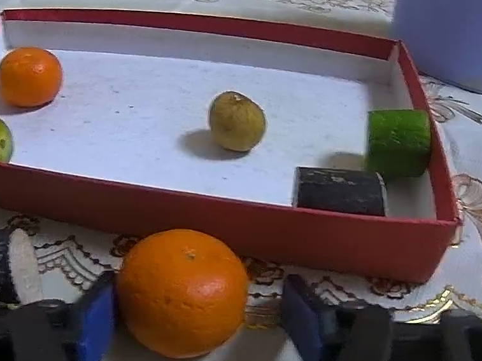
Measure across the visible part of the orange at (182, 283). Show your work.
Actual span ≈ 3.8 cm
Edge pixels: (176, 229), (191, 358)
Apparent span = √((191 − 176)² + (358 − 229)²) = 130 px
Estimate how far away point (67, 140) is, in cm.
25.7
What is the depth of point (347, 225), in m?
0.160
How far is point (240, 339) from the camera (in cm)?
15.6
